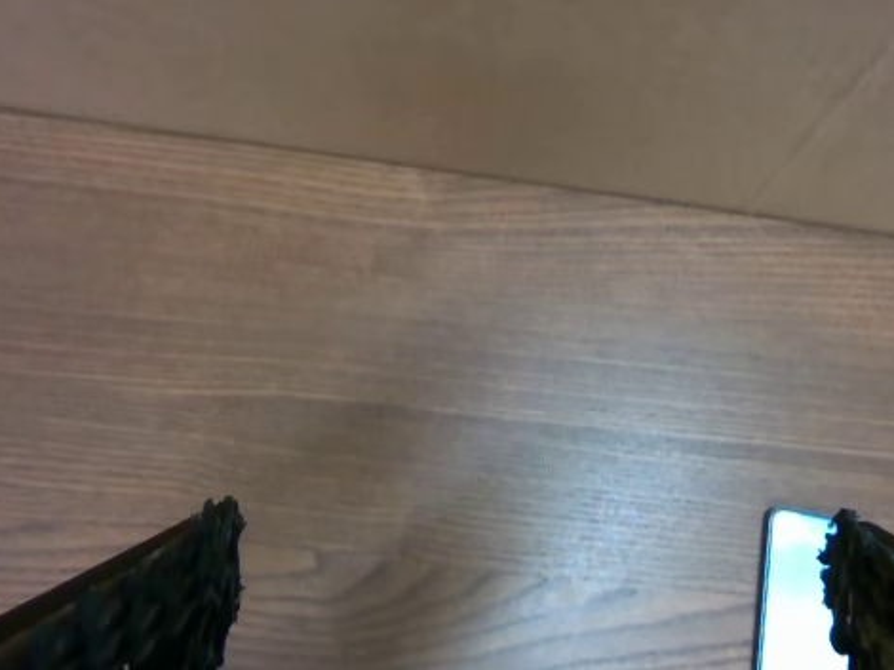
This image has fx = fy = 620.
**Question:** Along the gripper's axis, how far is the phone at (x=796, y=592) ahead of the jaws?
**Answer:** 18.9 cm

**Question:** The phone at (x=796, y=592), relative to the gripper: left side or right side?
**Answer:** right

